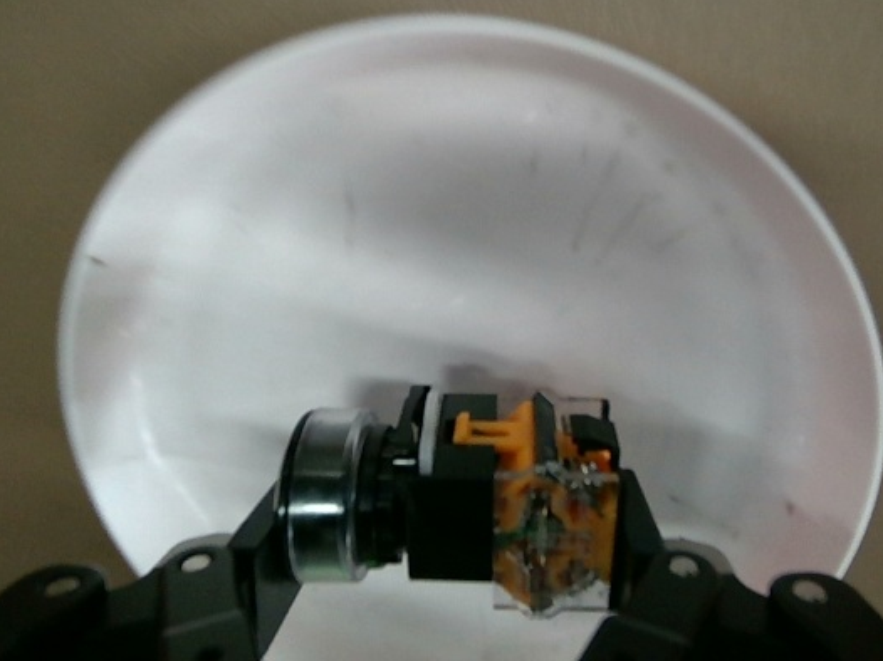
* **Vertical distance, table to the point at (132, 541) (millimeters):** 21
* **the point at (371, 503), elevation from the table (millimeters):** 46
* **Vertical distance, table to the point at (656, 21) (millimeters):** 0
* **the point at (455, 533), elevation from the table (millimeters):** 49
